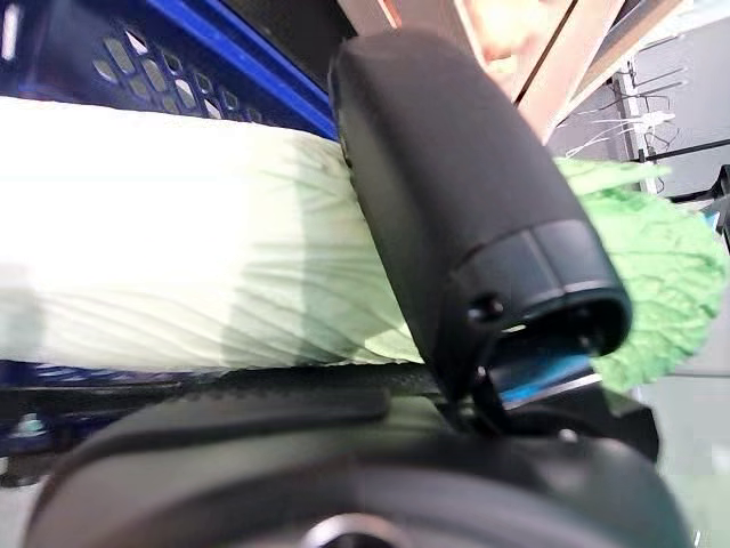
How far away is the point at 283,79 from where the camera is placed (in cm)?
32.8

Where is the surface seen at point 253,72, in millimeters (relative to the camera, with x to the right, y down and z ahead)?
(-95, -171, 307)

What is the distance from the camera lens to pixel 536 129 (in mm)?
430

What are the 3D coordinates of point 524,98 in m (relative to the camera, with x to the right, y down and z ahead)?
(0.214, -0.221, 0.459)

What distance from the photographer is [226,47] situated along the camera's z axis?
283mm

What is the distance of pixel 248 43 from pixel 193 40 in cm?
4.4

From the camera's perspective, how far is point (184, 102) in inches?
13.02

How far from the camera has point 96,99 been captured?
315 millimetres

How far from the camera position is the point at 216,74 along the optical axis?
0.302 metres

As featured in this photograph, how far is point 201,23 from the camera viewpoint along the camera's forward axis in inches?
10.40

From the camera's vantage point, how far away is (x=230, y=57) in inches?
11.37
